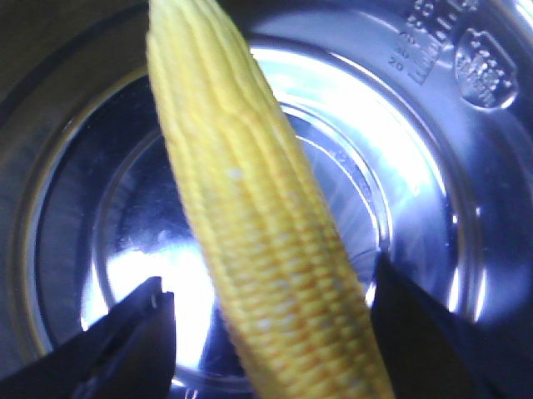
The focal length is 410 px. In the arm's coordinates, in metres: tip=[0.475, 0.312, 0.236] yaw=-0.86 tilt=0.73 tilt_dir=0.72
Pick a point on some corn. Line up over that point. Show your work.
Corn: at (257, 232)
Going straight down, the gripper lands at: (274, 302)
Gap right in the image ~ -0.003 m
Gap up in the image ~ 0.015 m
Image right, in the arm's axes = (cos(yaw), sin(yaw)) = (cos(-0.86), sin(-0.86)) = (0.652, -0.758)
Image up, in the arm's axes = (-sin(yaw), cos(yaw)) = (0.758, 0.652)
Move = gap right * image right + gap up * image up = -0.003 * (0.652, -0.758) + 0.015 * (0.758, 0.652) = (0.009, 0.012) m
New position = tip + move = (0.475, 0.312) + (0.009, 0.012) = (0.484, 0.324) m
Distance to move = sqrt(0.009**2 + 0.012**2) = 0.015 m
Lined up before moving (within 0.02 m)? 0.015 < 0.02, so yes
